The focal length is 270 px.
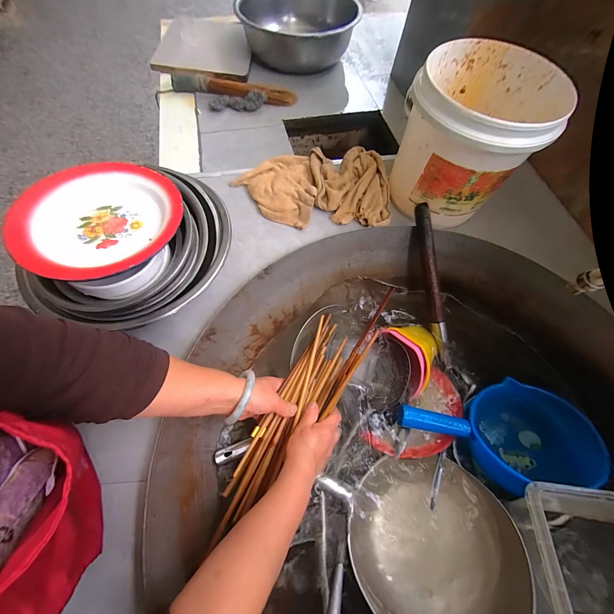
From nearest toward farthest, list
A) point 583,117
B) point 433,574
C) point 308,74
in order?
point 433,574
point 583,117
point 308,74

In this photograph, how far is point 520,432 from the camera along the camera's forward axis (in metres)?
0.477

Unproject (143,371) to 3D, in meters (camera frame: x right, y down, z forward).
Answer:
(-0.163, 0.064, 0.271)

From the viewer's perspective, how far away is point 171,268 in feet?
1.195

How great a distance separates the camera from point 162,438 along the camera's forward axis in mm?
340

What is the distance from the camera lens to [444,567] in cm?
38.4

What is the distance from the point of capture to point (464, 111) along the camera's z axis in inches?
14.20

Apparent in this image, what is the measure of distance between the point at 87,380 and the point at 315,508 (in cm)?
34.6

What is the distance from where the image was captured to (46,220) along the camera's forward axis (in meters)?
0.336

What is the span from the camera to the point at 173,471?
0.346 metres

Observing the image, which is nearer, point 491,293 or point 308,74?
point 491,293

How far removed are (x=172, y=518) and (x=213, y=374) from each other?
17.9 cm

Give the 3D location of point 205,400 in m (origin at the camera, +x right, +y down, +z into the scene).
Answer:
(-0.123, 0.113, 0.328)

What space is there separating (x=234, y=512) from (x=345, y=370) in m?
0.249

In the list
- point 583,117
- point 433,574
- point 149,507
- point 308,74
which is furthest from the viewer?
point 308,74

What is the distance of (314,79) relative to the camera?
829mm

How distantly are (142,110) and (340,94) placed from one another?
1.595 metres

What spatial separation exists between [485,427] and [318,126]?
83.8 centimetres

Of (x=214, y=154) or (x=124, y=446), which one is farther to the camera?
(x=214, y=154)

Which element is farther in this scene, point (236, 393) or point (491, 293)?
point (491, 293)

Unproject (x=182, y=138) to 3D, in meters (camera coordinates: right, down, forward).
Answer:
(-0.303, -0.412, 0.662)

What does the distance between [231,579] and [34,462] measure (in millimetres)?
194

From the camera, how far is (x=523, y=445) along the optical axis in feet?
1.527
